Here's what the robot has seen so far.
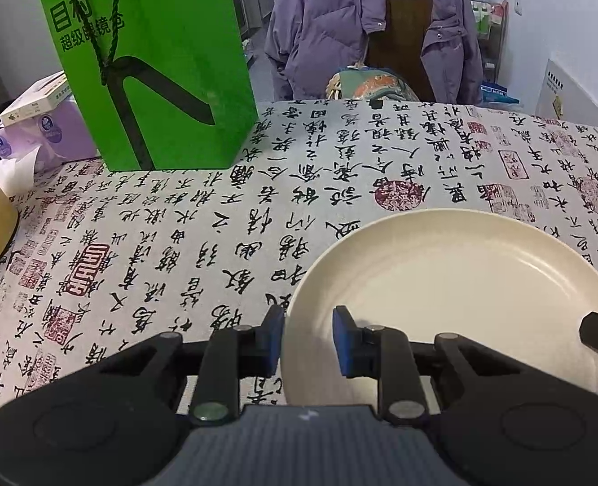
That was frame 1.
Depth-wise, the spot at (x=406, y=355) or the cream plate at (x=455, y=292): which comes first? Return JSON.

{"value": "spot at (x=406, y=355)"}

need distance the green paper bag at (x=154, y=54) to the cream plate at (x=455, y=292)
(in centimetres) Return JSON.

{"value_cm": 29.2}

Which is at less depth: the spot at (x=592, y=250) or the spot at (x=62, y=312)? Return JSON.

{"value": "spot at (x=592, y=250)"}

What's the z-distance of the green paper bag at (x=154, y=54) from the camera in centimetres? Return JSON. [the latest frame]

{"value_cm": 23.4}

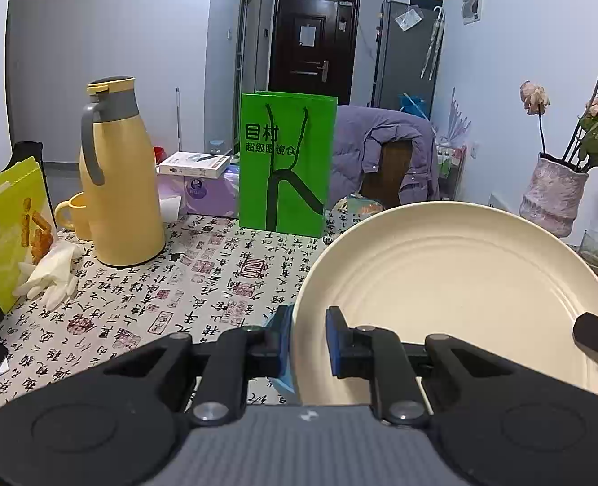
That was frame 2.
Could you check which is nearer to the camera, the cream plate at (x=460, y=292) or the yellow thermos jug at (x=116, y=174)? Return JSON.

{"value": "cream plate"}

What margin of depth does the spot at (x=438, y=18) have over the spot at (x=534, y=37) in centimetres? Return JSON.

{"value_cm": 131.1}

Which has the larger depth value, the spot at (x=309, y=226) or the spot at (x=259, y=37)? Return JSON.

{"value": "spot at (x=259, y=37)"}

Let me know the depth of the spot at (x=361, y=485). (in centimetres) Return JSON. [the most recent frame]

{"value_cm": 4.1}

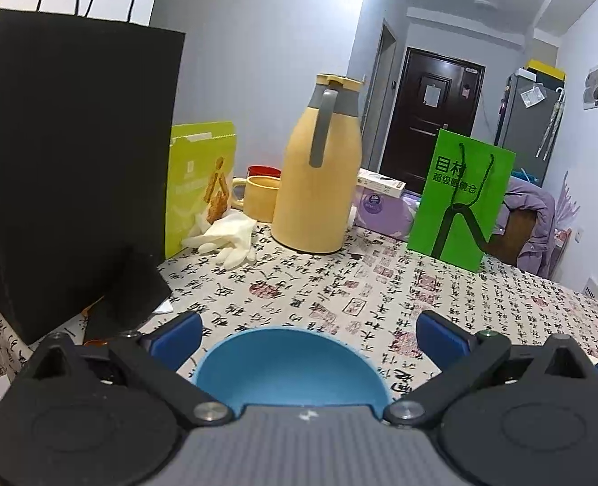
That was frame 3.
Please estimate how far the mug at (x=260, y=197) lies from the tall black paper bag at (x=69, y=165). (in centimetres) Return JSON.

{"value_cm": 43.7}

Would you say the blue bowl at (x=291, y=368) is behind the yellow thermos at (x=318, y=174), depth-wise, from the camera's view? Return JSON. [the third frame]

{"value": false}

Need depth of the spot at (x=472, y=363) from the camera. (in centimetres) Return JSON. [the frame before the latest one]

{"value_cm": 8.1}

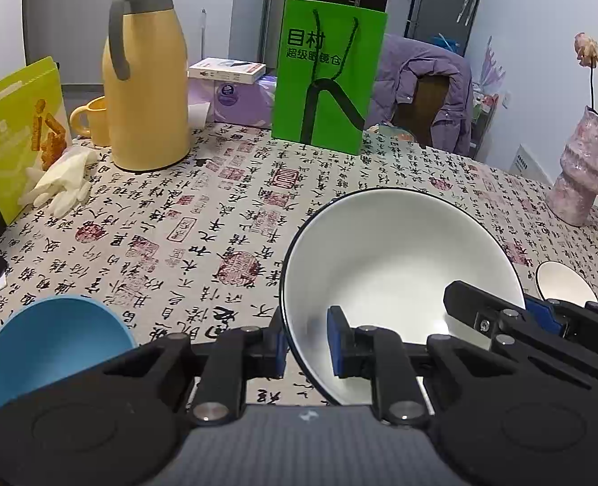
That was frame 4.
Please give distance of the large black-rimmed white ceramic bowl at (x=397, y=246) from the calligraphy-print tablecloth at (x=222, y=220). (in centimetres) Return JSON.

{"value_cm": 29.6}

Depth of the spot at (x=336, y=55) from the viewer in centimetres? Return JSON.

{"value_cm": 49.9}

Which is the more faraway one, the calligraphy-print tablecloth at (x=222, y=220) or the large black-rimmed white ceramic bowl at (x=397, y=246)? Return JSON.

{"value": "calligraphy-print tablecloth"}

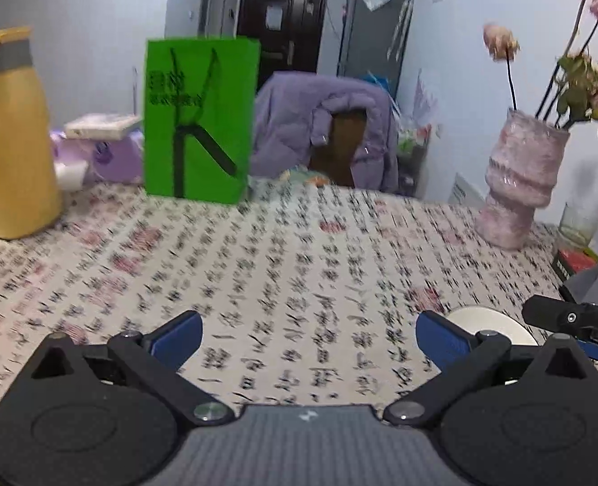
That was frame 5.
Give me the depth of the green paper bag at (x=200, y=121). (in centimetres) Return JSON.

{"value_cm": 48.1}

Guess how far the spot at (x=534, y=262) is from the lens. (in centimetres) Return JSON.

{"value_cm": 49.4}

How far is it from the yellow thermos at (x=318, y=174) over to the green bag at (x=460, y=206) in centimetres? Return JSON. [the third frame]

{"value_cm": 31.9}

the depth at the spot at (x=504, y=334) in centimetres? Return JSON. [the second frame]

{"value_cm": 16.8}

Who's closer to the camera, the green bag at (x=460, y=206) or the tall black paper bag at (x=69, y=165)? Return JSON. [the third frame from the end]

{"value": "tall black paper bag"}

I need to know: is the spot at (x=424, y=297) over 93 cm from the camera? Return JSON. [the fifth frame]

{"value": false}

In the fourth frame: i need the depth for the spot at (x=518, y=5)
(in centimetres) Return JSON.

{"value_cm": 134.0}

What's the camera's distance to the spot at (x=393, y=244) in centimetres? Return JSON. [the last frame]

{"value_cm": 50.1}

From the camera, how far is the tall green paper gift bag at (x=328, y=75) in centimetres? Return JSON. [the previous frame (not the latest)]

{"value_cm": 52.5}

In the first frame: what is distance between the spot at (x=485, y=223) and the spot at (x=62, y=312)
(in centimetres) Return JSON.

{"value_cm": 33.6}

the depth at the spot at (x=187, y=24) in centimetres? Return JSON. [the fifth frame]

{"value_cm": 251.9}

